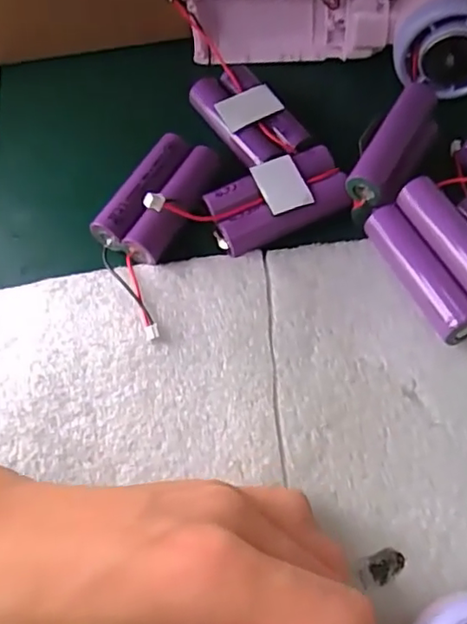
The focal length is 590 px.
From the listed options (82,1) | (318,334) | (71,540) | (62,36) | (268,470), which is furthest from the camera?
(62,36)

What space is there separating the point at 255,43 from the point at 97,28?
0.282 ft

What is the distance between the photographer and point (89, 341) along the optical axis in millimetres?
258

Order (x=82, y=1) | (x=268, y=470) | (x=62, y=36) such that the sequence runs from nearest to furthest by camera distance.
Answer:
(x=268, y=470) → (x=82, y=1) → (x=62, y=36)

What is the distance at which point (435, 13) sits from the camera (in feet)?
0.922

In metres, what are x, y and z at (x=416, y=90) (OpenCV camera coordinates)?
(0.087, -0.105, 0.281)

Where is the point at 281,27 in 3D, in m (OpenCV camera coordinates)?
(0.026, -0.155, 0.324)

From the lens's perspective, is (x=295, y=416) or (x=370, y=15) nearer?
(x=295, y=416)

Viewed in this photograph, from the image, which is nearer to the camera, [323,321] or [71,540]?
[71,540]

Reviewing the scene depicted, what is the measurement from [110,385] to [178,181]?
104 mm

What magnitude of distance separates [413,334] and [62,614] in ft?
0.544

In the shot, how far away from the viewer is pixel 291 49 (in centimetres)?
33.4

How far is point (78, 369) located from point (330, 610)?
148 mm

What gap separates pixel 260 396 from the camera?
0.784ft

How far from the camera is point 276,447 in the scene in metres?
0.229

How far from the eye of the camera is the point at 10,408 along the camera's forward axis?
0.813ft

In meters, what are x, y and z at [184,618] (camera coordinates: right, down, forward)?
(-0.012, 0.078, 0.151)

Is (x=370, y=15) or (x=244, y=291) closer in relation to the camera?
(x=244, y=291)

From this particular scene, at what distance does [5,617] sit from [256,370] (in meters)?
0.124

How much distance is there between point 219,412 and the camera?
0.238 meters

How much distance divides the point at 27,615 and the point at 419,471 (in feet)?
0.470

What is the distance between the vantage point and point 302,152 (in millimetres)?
290

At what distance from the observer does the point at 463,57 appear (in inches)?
12.85
